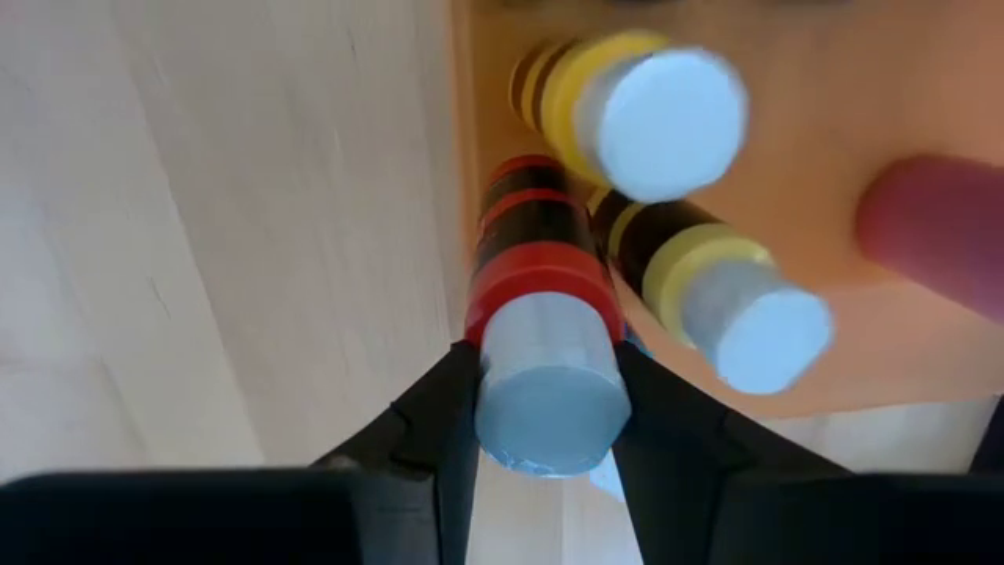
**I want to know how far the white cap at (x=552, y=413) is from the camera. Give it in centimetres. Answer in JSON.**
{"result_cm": 9}

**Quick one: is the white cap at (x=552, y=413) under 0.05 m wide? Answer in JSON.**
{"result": true}

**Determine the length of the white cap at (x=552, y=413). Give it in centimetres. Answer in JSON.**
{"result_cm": 3}

